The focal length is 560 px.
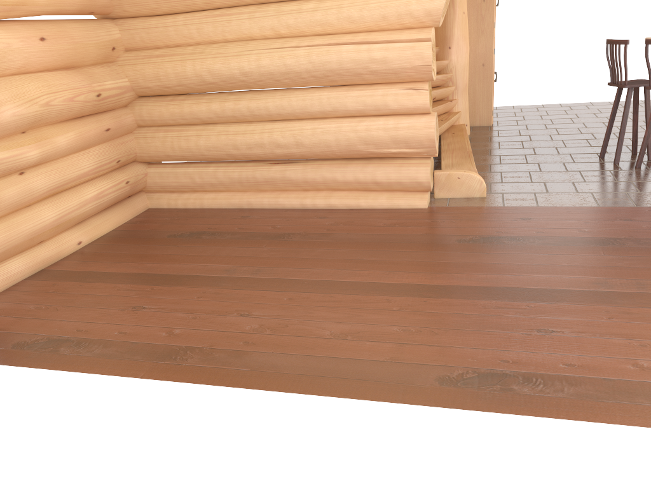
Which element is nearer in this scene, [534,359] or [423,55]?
[534,359]

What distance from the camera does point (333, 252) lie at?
180 inches

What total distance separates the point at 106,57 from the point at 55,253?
206 cm

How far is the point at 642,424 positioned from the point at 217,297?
8.75ft

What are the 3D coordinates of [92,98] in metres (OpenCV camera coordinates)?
(-2.15, -1.35, 5.21)

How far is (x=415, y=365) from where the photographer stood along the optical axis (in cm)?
301

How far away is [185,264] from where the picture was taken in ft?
15.2

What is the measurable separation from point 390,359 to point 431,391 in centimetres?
35

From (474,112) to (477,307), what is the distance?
20.3 ft

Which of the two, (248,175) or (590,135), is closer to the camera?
(248,175)

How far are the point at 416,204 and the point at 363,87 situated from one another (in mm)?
1216

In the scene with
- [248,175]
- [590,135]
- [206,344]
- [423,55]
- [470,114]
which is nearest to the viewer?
[206,344]

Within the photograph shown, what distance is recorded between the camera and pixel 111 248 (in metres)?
5.13

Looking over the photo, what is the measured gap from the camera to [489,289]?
3751mm

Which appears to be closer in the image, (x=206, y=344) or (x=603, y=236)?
(x=206, y=344)

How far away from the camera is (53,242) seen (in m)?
4.92

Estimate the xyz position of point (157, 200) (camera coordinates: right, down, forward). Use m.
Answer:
(-1.85, -0.48, 6.21)

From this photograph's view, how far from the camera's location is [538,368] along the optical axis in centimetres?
289

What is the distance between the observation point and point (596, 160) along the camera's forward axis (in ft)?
21.4

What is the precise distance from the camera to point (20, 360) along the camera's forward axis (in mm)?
3400

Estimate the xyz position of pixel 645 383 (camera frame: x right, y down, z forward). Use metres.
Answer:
(1.54, 0.67, 2.71)

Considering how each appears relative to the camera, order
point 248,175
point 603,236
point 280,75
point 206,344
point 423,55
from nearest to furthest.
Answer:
point 206,344, point 603,236, point 423,55, point 280,75, point 248,175

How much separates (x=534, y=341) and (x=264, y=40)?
378 cm
